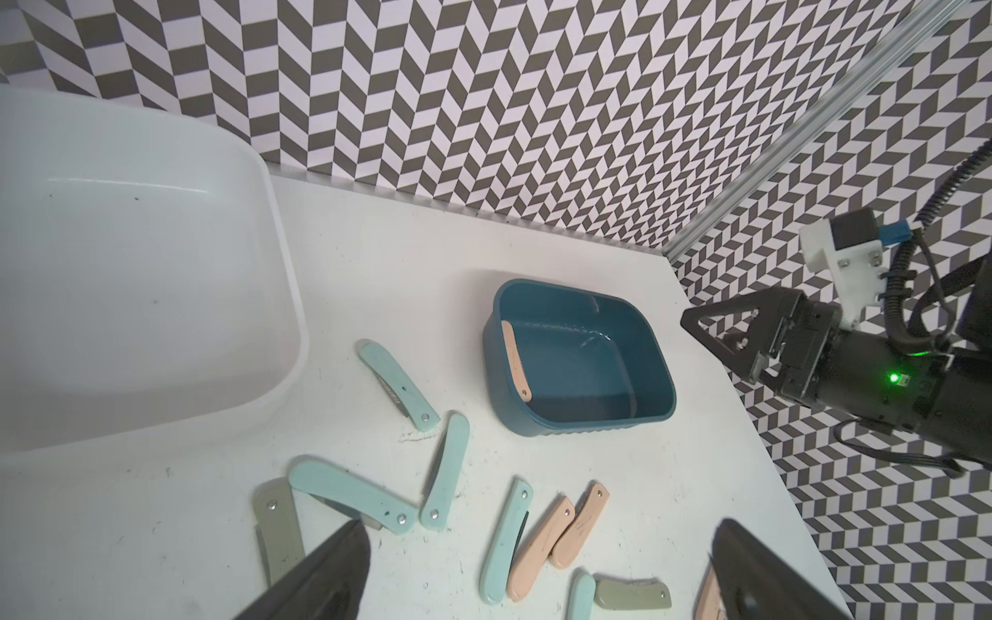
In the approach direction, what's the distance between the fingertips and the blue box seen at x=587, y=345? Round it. About 38 centimetres along the axis.
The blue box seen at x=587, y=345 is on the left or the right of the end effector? The answer is right.
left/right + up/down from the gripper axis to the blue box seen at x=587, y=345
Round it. Move 9 centimetres to the right and 16 centimetres down.
